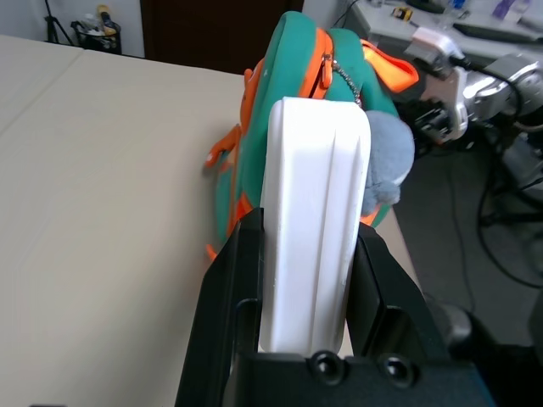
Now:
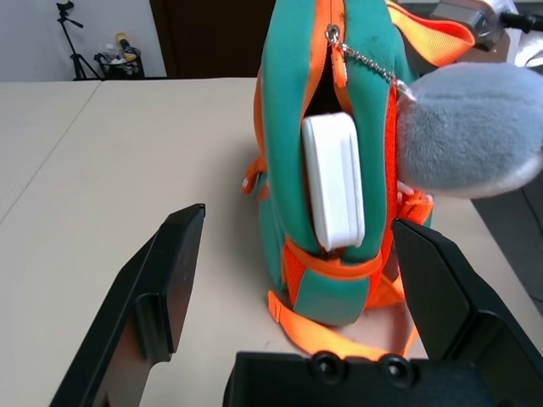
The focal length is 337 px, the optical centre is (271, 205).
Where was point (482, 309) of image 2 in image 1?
on the gripper
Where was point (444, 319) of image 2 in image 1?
on the gripper
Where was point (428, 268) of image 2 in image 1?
on the gripper
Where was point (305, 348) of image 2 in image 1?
hidden
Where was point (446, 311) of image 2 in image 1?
on the gripper
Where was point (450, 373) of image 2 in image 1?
on the gripper
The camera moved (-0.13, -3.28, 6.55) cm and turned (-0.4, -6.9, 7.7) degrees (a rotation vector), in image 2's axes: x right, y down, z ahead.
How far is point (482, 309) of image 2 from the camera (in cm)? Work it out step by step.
Same point in image 1: it moves with the camera, so can't triangulate
Depth ≈ 7.7 cm
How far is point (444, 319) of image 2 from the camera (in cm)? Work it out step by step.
Same point in image 1: it moves with the camera, so can't triangulate
Depth ≈ 8.9 cm
